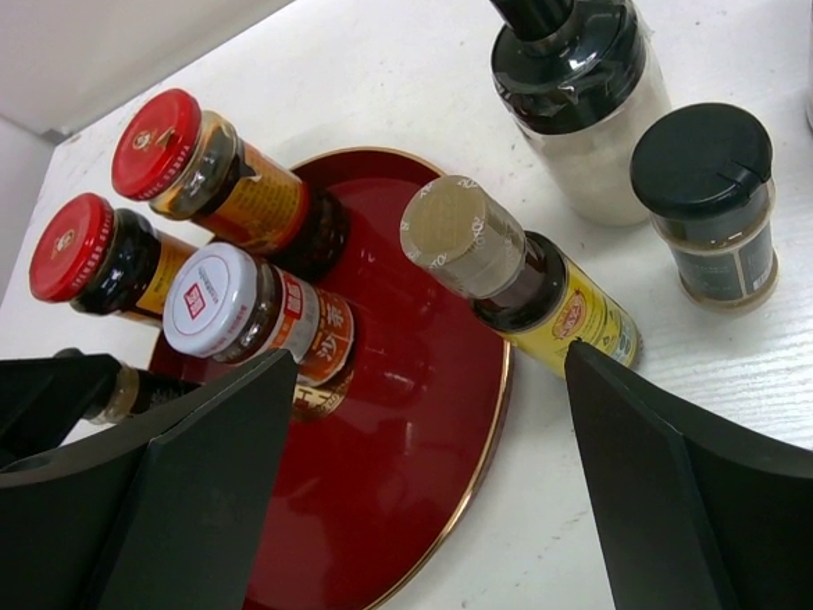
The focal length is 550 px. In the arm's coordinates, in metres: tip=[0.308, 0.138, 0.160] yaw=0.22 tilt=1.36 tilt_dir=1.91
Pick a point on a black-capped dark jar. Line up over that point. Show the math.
Black-capped dark jar: pixel (702, 163)
Going straight down, the gripper lands at: (593, 438)
Gap right in the image ≈ 0.076 m
Gap up in the image ≈ 0.058 m
Image right, in the arm's axes = (cos(yaw), sin(yaw)) = (cos(0.22), sin(0.22)) = (0.976, 0.218)
Image up, in the arm's axes = (-sin(yaw), cos(yaw)) = (-0.218, 0.976)
Move = gap right * image right + gap up * image up = 0.076 * (0.976, 0.218) + 0.058 * (-0.218, 0.976) = (0.062, 0.073) m
New position = tip + move = (0.308, 0.138) + (0.062, 0.073) = (0.370, 0.211) m
Distance to move = sqrt(0.062^2 + 0.073^2) = 0.096 m
Lined up before the move (within 0.02 m)? 0.096 >= 0.02, so no
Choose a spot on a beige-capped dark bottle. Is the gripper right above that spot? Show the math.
Beige-capped dark bottle: pixel (526, 289)
Going straight down, the gripper lands at: (593, 438)
Gap right in the image ≈ 0.020 m, ignoring height (the point only appears left of the landing spot because of the viewpoint)
Gap up in the image ≈ 0.025 m
Image right, in the arm's axes = (cos(yaw), sin(yaw)) = (cos(0.22), sin(0.22)) = (0.976, 0.218)
Image up, in the arm's axes = (-sin(yaw), cos(yaw)) = (-0.218, 0.976)
Move = gap right * image right + gap up * image up = 0.020 * (0.976, 0.218) + 0.025 * (-0.218, 0.976) = (0.014, 0.029) m
New position = tip + move = (0.308, 0.138) + (0.014, 0.029) = (0.322, 0.167) m
Distance to move = sqrt(0.014^2 + 0.029^2) = 0.032 m
Lined up (within 0.02 m)? 0.032 >= 0.02, so no
